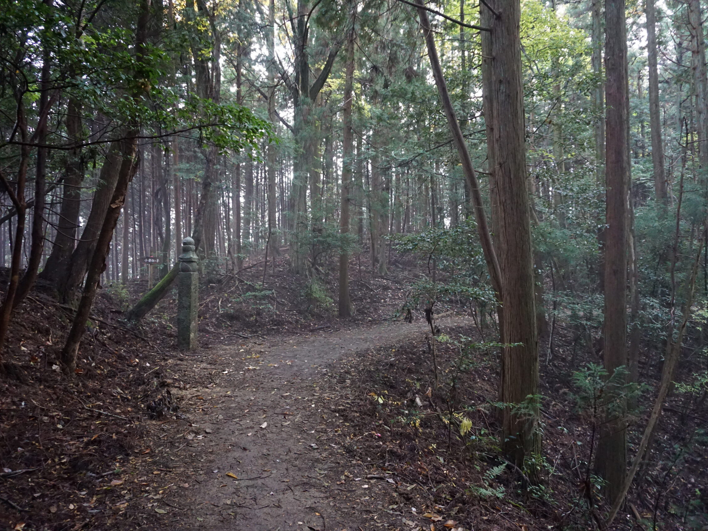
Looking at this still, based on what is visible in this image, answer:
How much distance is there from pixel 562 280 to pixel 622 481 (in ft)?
18.8

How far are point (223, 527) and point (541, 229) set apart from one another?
9214 millimetres

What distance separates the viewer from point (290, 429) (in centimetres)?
511

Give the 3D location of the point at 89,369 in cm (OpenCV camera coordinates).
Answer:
(-372, 147, 581)

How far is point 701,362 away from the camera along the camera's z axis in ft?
39.7

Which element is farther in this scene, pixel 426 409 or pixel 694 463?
pixel 694 463

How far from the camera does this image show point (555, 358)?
38.5 ft

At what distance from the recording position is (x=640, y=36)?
19150 mm

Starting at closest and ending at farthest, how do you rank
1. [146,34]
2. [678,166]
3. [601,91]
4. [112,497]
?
[112,497] → [146,34] → [601,91] → [678,166]

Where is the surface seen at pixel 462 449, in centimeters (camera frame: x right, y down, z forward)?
(147, 251, 573)

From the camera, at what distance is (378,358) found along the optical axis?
8644mm

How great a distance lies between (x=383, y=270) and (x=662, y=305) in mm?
10524

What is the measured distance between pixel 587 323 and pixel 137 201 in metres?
29.0

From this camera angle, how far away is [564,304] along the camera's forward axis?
440 inches

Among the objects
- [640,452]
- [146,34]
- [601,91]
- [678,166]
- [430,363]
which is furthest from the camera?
[678,166]

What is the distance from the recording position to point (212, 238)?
14.8 meters

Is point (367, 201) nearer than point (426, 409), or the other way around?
point (426, 409)

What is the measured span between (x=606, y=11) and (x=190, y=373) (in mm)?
10154

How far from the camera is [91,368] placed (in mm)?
5877

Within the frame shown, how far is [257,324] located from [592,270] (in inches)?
399

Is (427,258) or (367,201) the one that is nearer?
(427,258)

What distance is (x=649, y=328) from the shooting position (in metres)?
11.6

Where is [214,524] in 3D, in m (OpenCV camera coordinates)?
(-1.10, 2.05, 3.28)
